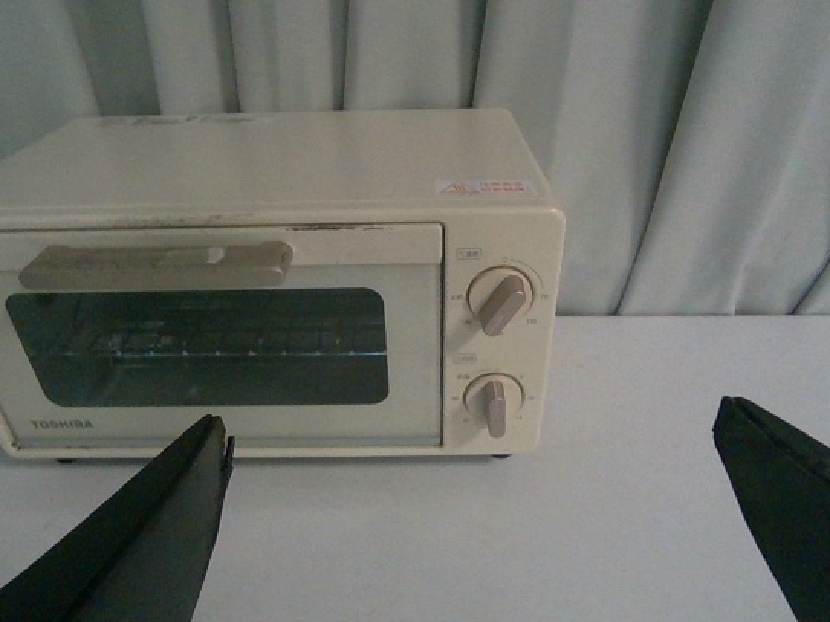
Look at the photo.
* **lateral gap to the handle @ column 64, row 268:** left by 170 millimeters
